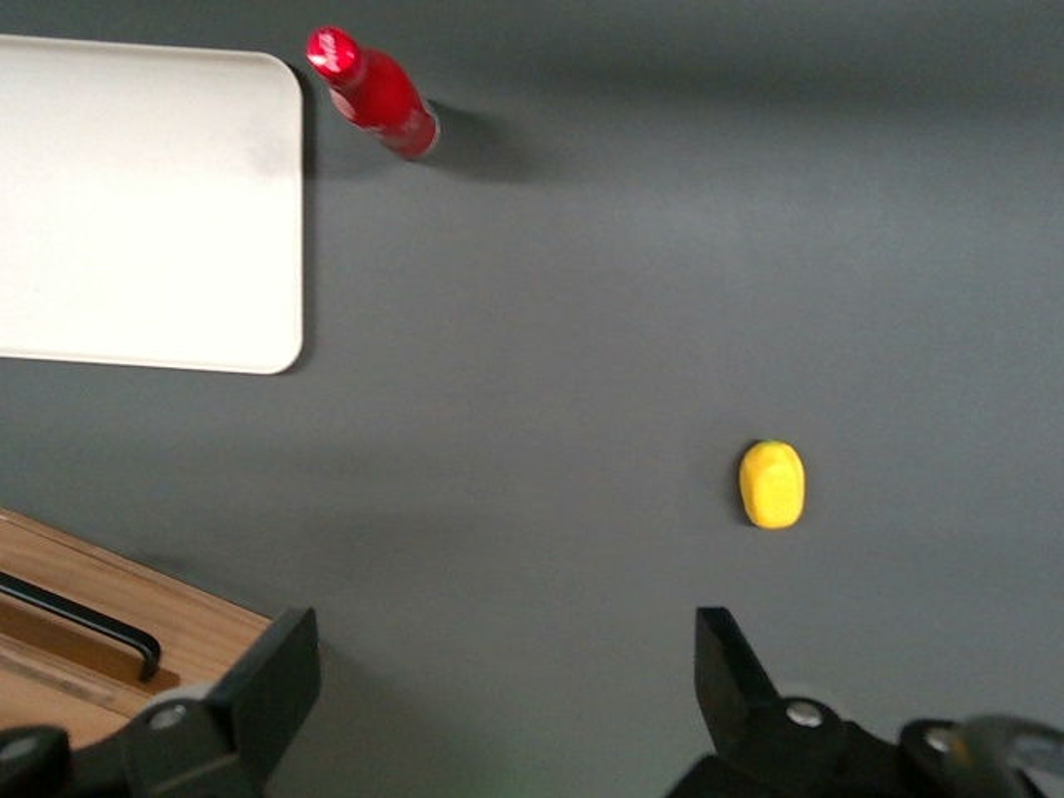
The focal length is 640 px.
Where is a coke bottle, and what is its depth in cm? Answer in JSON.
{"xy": [371, 93], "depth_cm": 39.8}
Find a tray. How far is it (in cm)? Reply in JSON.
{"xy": [142, 206], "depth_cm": 55.1}
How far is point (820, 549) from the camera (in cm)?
59.8
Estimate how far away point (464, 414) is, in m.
0.579
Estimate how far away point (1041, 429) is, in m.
0.575
